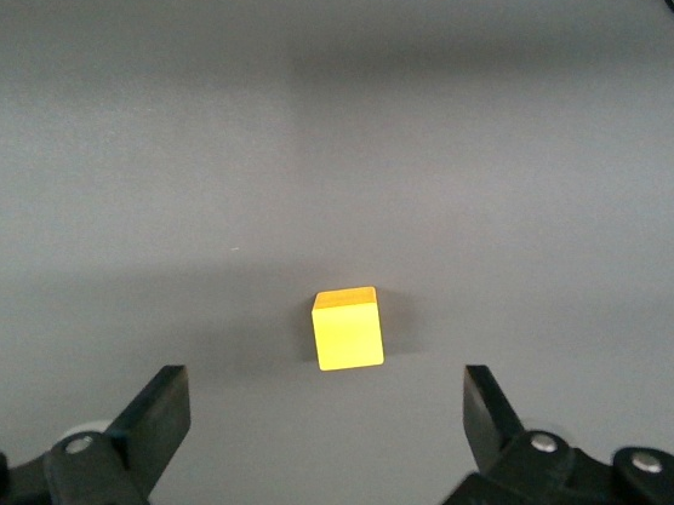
What's the minimum gripper opening that fits around the block @ (347, 328)?
[A] 113 mm [B] 52 mm
[B]
Distance of the block @ (347, 328) from the lens?
[A] 1073 mm [B] 358 mm [C] 620 mm [D] 1857 mm
[B]
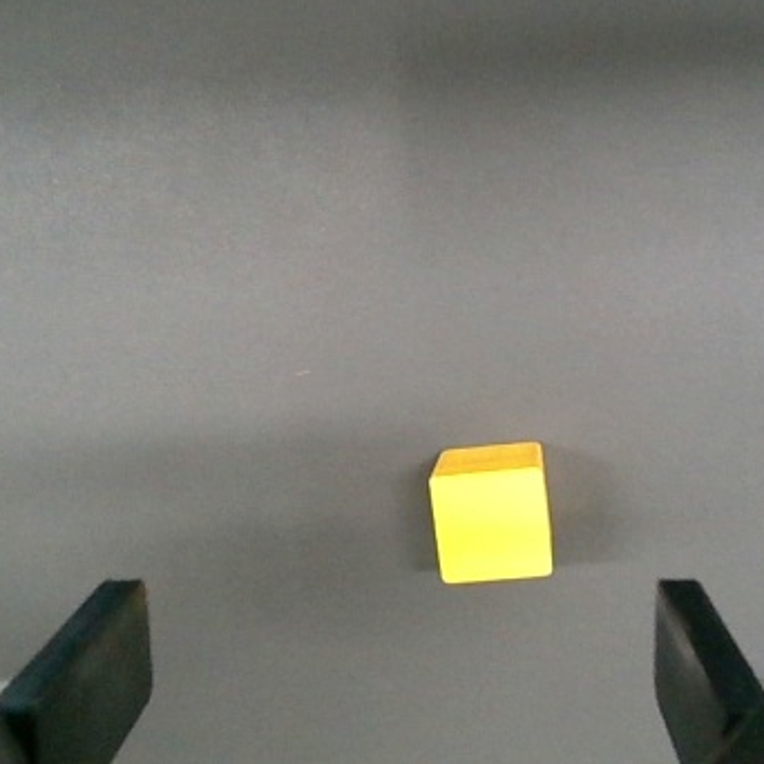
Distance of the block @ (492, 514) from the lens?
[A] 383 mm [B] 195 mm [C] 99 mm
[A]
